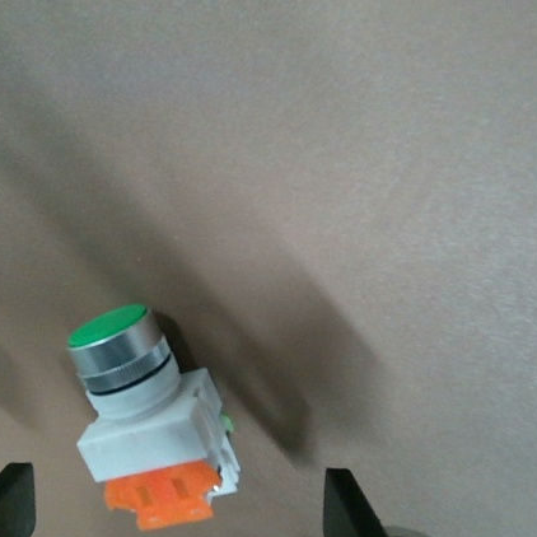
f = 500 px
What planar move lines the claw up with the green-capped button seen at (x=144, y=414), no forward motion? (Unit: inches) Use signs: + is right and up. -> [-0.3, 1.4]
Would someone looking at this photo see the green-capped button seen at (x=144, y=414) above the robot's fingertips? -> yes
